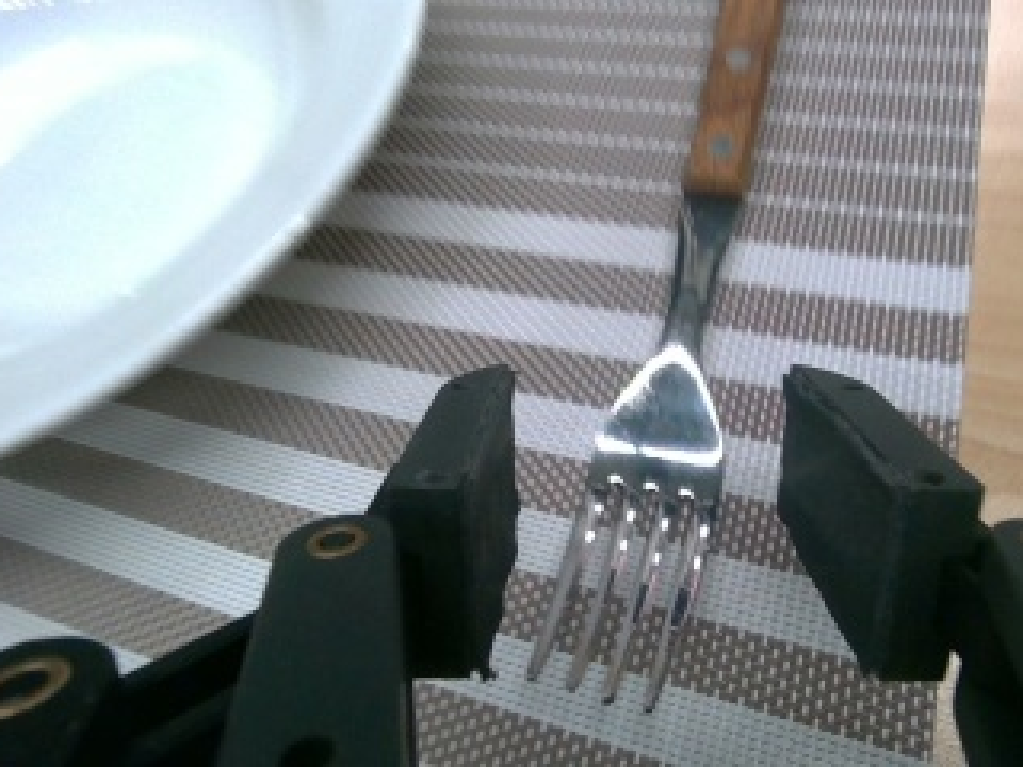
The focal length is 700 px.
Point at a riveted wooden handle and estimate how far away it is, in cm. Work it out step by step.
Location: (740, 78)
Edge pixels: (706, 90), (762, 102)
Size in the image = √((762 − 706)² + (102 − 90)²) = 57 px
Real size ≈ 1.3 cm
Depth = focal length × real size ÷ size in the image = 700 × 1.3 ÷ 57 = 16.0 cm
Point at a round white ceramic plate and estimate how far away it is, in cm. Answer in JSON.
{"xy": [145, 132], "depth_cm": 19.1}
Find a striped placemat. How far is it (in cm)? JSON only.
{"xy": [484, 257], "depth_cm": 16.0}
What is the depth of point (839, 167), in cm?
15.6
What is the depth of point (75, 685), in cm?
5.2
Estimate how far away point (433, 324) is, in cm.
15.3
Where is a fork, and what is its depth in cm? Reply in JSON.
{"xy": [653, 474], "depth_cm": 12.9}
